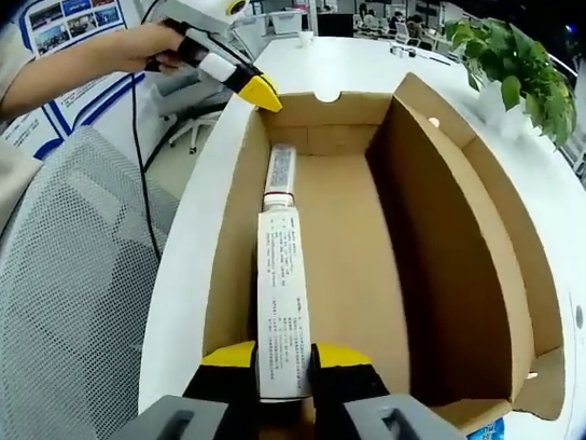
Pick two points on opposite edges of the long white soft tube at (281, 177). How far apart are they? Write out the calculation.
Real size ≈ 2.8 cm
Endpoints: (266, 176), (294, 178)
Size in the image = √((294 − 266)² + (178 − 176)²) = 28 px
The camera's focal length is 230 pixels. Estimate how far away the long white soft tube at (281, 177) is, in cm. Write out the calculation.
Distance = focal length × real size ÷ size in the image = 230 × 2.8 ÷ 28 = 23.0 cm
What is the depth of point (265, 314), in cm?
11.7
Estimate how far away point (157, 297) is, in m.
0.200
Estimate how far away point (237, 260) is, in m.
0.144
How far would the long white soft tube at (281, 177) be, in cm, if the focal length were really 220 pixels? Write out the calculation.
Distance = focal length × real size ÷ size in the image = 220 × 2.8 ÷ 28 = 22.0 cm
